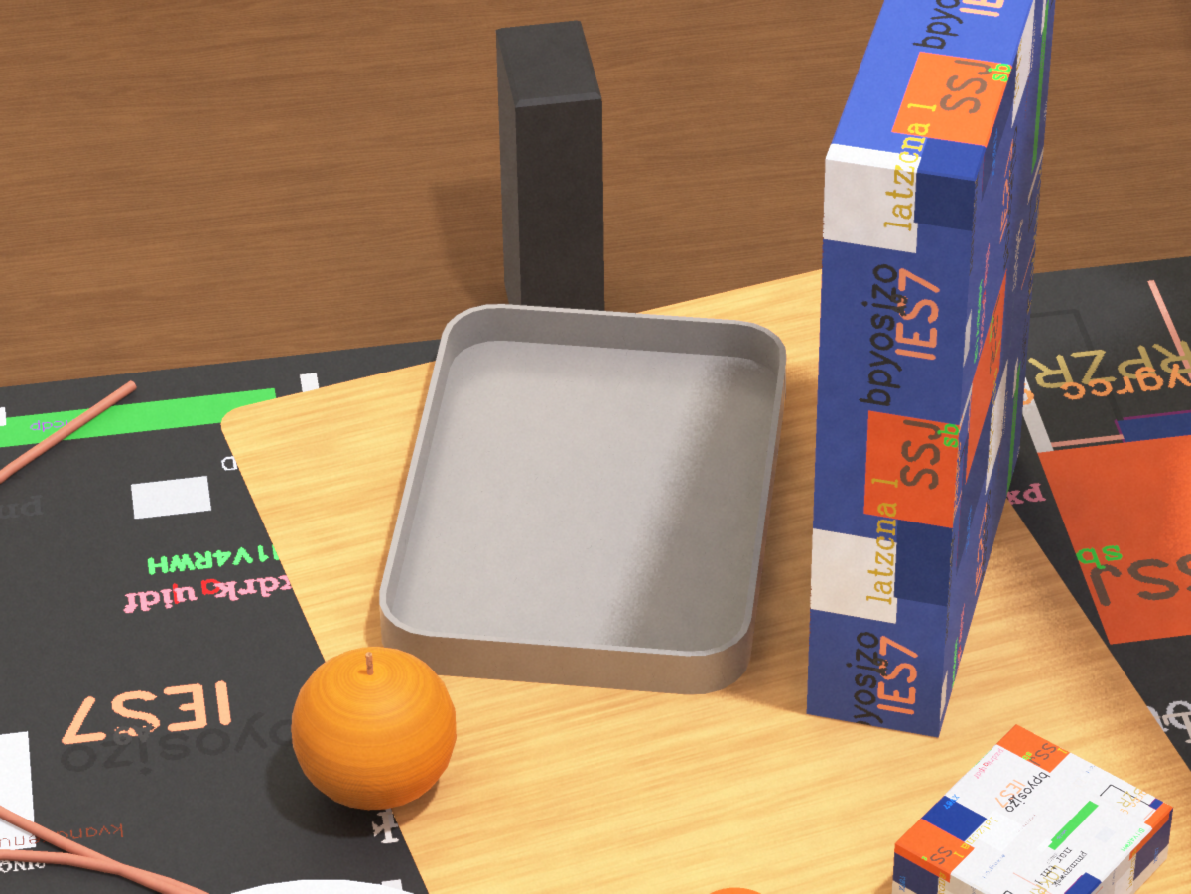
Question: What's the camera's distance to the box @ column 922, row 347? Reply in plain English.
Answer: Measured from the camera, the box @ column 922, row 347 is 4.6 feet away.

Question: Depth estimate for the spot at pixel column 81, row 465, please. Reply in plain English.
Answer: The distance between the camera and the spot at pixel column 81, row 465 comes out to 5.5 feet.

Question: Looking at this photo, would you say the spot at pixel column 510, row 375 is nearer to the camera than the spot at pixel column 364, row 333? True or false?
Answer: true

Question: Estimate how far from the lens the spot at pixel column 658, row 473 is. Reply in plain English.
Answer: The camera depth at the spot at pixel column 658, row 473 is 5.4 feet.

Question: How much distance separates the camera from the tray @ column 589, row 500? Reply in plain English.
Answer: The camera depth at the tray @ column 589, row 500 is 5.4 feet.

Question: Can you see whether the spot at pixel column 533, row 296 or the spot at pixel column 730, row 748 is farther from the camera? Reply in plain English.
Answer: Seen from the camera, of the spot at pixel column 533, row 296 and the spot at pixel column 730, row 748 the further one is the spot at pixel column 533, row 296.

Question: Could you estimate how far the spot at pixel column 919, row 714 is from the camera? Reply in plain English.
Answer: From where the picture was taken, the spot at pixel column 919, row 714 is about 5.0 feet away.

